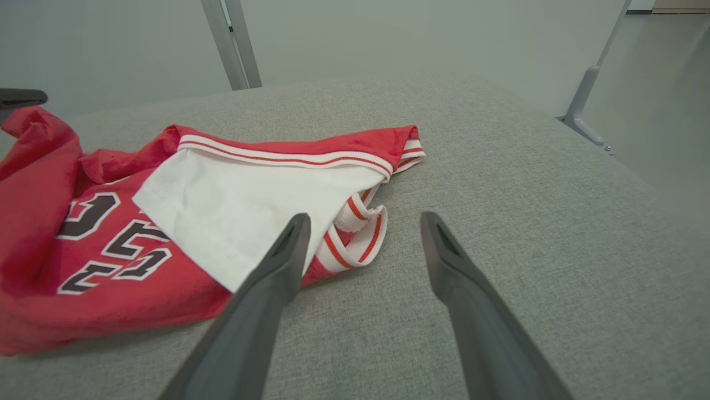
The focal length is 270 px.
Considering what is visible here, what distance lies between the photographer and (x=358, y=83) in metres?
0.397

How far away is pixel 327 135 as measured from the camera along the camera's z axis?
0.279m

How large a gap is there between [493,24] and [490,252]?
74.9cm

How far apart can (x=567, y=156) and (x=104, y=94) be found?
2.957 feet

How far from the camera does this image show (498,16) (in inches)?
26.53

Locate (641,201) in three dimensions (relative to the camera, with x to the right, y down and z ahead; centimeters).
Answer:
(24.0, 0.2, 21.6)

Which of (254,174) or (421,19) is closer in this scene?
(254,174)

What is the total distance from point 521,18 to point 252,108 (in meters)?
0.745

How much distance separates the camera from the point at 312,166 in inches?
7.97

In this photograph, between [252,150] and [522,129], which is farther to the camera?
[522,129]

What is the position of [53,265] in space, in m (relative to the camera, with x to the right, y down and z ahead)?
(-0.184, 0.041, 0.158)

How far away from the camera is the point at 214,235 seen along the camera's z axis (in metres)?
0.159

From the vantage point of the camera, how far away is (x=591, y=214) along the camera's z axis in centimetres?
20.3

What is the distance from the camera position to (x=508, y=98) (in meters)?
0.360

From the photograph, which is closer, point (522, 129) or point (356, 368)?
point (356, 368)

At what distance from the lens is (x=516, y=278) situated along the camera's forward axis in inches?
6.58

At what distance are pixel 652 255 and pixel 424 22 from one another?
2.203ft
